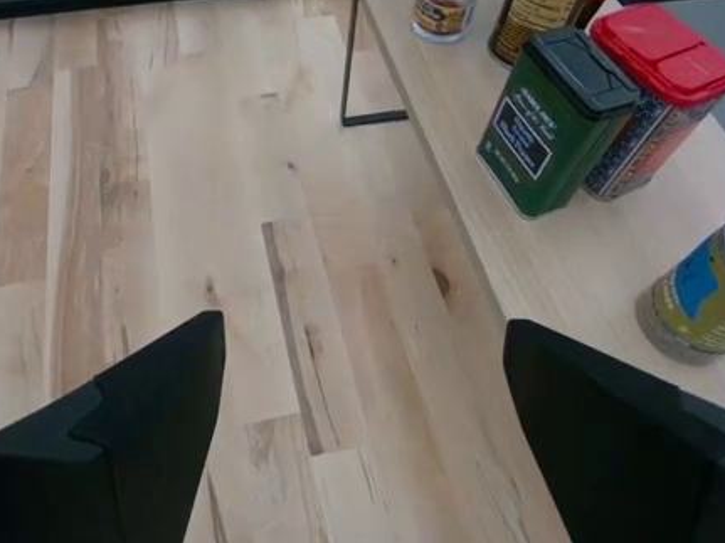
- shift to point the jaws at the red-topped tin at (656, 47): right: 0.156 m; up: 0.054 m
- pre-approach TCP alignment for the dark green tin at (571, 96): right: 0.105 m; up: 0.033 m
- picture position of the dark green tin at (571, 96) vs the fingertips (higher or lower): higher
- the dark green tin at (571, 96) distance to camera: 0.248 m
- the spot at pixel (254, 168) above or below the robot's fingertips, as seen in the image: above
